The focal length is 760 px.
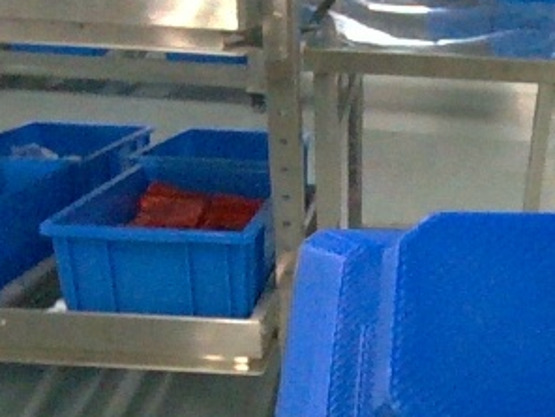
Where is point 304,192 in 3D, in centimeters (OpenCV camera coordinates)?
(5.1, -2.6, 137.1)

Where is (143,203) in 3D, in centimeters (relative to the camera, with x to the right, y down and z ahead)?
(-27.8, -0.4, 172.1)

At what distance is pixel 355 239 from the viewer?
81 mm

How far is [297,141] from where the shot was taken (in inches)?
50.71

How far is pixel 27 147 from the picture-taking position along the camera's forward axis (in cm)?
211.1

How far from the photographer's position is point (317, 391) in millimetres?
70

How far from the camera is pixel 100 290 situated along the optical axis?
1.375 meters

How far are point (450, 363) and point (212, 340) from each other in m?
1.305

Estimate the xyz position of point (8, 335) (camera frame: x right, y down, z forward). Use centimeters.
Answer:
(-45.8, 22.5, 140.1)

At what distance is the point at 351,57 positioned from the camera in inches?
50.68

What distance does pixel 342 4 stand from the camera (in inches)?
67.24

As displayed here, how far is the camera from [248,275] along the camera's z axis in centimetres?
133.6

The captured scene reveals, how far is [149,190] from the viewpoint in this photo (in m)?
1.758
